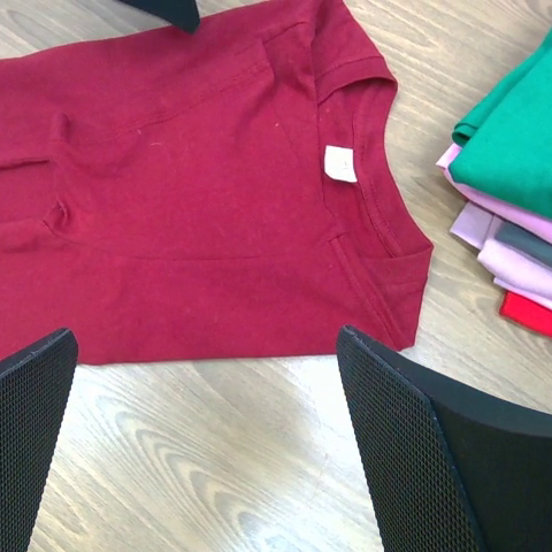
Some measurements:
Prompt: Could the fingertips reach the cloth @ (128, 192) only by traveling more than 0.1 m in a straight line? Reply YES or NO.
Response: YES.

Prompt: The cloth @ (128, 192) is fixed in place; which horizontal direction should the small white neck label be shifted to reach it?
Response: left

